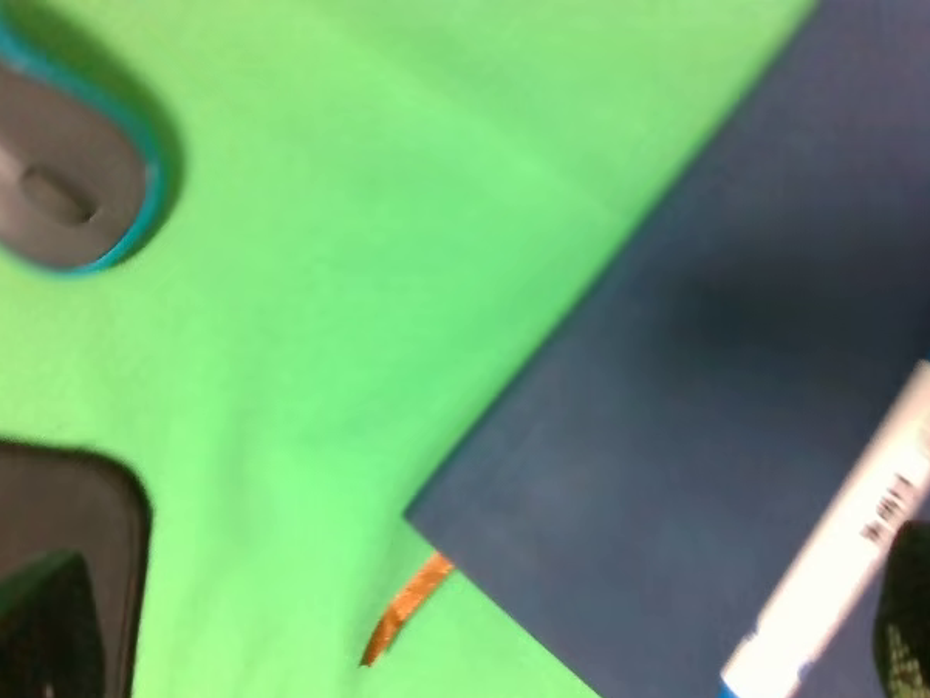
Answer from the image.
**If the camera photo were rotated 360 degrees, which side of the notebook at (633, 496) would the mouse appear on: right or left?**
left

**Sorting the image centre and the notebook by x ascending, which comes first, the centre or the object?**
the centre

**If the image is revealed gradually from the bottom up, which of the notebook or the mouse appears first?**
the notebook

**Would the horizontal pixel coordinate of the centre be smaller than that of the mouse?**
no

